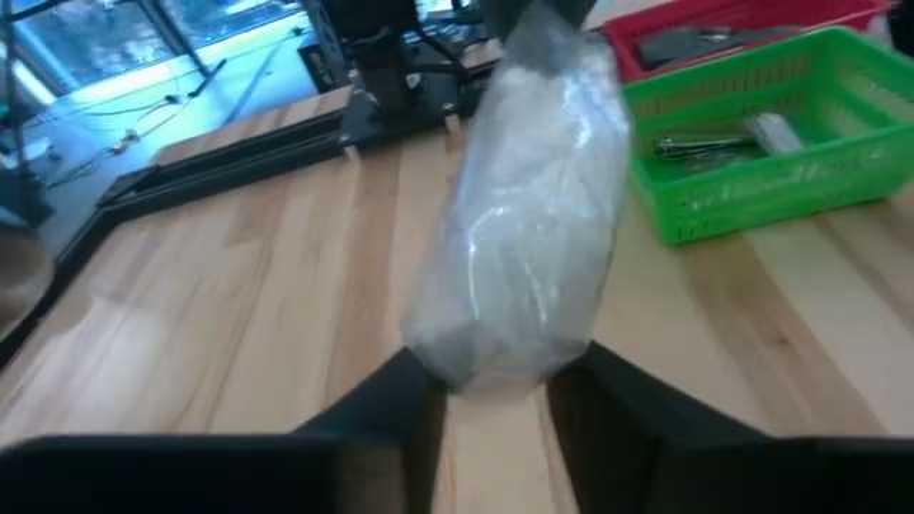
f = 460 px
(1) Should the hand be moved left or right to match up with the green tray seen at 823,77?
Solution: Right.
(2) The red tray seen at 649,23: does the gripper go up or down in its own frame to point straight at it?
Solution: Up.
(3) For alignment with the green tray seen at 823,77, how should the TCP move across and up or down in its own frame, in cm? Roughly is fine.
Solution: Right: 22 centimetres / up: 7 centimetres.
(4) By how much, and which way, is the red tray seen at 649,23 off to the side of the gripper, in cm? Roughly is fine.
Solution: Right: 15 centimetres.
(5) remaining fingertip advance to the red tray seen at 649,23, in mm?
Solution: 335 millimetres.
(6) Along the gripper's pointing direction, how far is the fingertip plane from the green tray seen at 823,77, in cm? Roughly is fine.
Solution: 22 centimetres.
